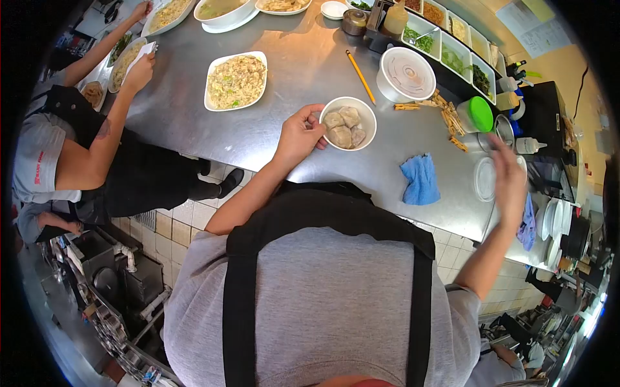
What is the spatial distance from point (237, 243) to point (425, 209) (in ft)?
1.51

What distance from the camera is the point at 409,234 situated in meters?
0.22

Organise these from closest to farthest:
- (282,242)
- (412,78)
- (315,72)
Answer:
(282,242) < (412,78) < (315,72)

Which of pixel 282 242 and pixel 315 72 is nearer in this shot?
pixel 282 242

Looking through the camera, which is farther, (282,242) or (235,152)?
(235,152)

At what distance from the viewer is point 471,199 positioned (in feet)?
1.54

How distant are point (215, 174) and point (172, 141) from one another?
906 mm

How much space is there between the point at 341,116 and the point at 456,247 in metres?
1.67

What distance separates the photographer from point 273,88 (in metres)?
0.40

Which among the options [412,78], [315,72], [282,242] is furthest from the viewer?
[315,72]

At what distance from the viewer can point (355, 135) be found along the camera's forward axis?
38.7 centimetres

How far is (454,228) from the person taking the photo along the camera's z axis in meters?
0.47

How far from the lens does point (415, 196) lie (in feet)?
1.44

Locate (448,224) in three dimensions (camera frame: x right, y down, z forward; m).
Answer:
(0.376, 0.059, 0.474)

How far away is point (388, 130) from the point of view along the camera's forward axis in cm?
42.4

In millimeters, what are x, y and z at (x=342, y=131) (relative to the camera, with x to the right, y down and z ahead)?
(51, -144, 371)

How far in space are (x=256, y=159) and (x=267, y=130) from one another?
6.9 centimetres

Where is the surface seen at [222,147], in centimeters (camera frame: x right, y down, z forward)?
(-22.2, -13.4, 41.6)

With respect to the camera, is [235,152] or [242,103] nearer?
[242,103]

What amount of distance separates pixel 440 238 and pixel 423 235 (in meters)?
1.47

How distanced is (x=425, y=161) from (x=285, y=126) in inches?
13.44

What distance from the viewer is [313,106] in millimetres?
327

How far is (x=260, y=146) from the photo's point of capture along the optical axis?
0.42 m
